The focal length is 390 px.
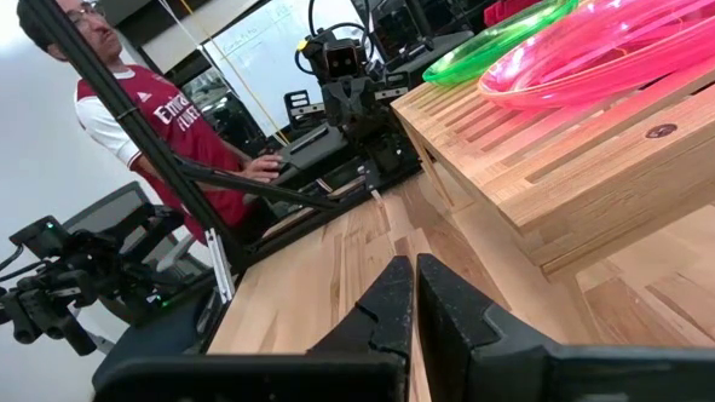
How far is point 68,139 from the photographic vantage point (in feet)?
9.18

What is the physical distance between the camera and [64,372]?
273.4 cm

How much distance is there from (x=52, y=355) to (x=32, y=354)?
0.13 meters

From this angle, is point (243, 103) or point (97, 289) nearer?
point (97, 289)

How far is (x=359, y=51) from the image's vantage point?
1.939ft

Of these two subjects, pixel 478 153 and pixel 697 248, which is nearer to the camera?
pixel 478 153

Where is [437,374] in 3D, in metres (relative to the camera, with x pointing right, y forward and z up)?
(0.016, 0.079, -0.035)

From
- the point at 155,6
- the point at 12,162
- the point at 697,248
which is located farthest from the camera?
the point at 155,6

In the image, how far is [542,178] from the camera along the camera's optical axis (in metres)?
0.14

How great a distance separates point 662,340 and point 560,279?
170mm

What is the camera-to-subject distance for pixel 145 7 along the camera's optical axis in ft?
11.45

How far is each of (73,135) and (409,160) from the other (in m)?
2.96

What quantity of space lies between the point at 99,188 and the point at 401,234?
9.852 ft

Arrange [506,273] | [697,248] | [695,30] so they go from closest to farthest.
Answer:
[695,30] < [697,248] < [506,273]

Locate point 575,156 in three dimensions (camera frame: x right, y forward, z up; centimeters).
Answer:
(8.2, 14.3, 1.7)

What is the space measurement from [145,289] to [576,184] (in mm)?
913

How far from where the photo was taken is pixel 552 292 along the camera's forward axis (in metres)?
0.32

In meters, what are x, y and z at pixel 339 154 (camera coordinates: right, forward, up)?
(-0.049, 1.123, 0.132)

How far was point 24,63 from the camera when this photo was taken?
2.68 m

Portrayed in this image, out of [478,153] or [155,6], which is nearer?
[478,153]

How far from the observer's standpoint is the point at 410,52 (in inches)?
44.65

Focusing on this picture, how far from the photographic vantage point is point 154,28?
353.9cm

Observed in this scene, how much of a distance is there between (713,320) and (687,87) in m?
0.18
